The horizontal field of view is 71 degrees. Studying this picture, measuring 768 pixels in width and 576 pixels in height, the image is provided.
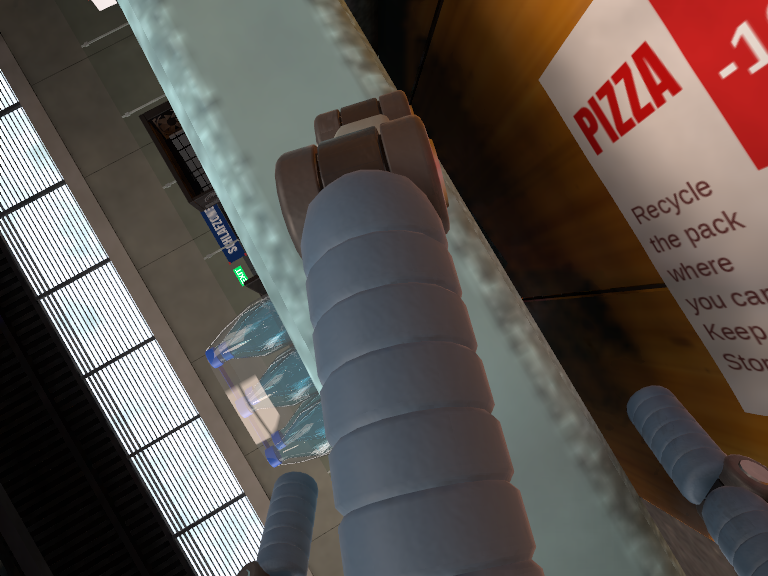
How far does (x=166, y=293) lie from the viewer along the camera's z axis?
1268.5cm

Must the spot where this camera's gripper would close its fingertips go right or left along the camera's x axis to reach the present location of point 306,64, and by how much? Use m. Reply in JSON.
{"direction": "left", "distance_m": 0.046}

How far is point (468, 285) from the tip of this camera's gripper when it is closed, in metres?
0.026

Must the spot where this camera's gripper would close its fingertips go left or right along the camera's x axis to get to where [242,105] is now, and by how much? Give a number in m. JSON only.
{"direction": "left", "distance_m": 0.067}

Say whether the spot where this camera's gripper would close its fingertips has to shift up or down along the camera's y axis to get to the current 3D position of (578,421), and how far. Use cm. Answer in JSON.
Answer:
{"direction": "down", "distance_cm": 1.9}

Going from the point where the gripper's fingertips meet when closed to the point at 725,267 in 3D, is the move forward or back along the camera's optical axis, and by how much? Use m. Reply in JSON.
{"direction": "forward", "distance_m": 0.046}

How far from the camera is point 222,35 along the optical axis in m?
0.191

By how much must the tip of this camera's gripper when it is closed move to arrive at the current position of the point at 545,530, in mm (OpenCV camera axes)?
(30, 49, -11)

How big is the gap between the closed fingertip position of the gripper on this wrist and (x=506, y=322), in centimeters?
2.4

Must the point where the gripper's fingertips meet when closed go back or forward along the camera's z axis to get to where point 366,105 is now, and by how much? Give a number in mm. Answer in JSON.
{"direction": "back", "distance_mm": 74}

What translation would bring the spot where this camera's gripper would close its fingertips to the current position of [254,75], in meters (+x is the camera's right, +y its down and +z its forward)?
(-0.063, -0.097, 0.015)

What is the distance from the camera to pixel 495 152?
1.202ft

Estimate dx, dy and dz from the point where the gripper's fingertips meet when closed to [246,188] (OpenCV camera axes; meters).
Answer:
(-0.065, -0.057, 0.009)

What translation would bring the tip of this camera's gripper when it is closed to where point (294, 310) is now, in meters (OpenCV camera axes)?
(-0.048, -0.016, 0.004)

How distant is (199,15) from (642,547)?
227 mm

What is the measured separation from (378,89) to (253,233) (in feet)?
0.217

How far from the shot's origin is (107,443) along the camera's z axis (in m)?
12.438

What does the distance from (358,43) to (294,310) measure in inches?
3.87

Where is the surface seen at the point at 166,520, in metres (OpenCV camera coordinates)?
(-4.988, 5.332, 12.441)

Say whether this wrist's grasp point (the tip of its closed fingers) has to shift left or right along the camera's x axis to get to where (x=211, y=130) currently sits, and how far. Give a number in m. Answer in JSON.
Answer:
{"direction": "left", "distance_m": 0.078}
